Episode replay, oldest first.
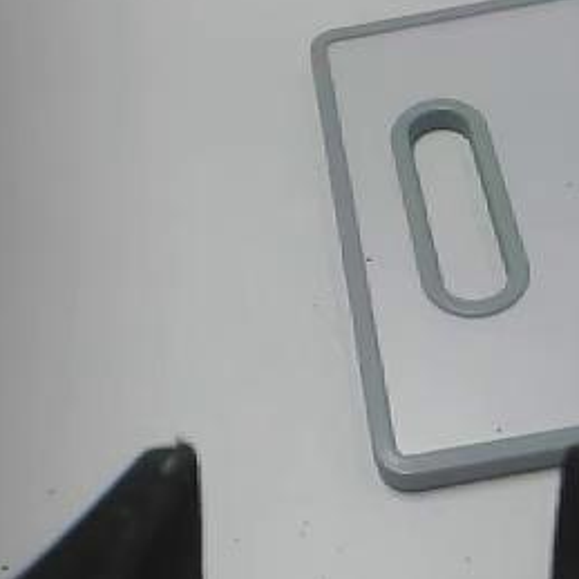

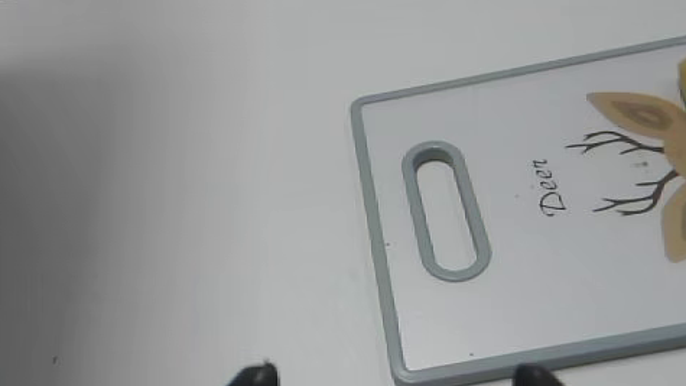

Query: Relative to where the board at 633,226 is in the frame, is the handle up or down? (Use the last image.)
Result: up
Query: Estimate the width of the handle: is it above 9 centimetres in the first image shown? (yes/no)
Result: No.
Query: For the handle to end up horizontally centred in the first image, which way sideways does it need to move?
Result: left
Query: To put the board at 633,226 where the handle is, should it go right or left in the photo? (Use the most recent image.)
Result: left
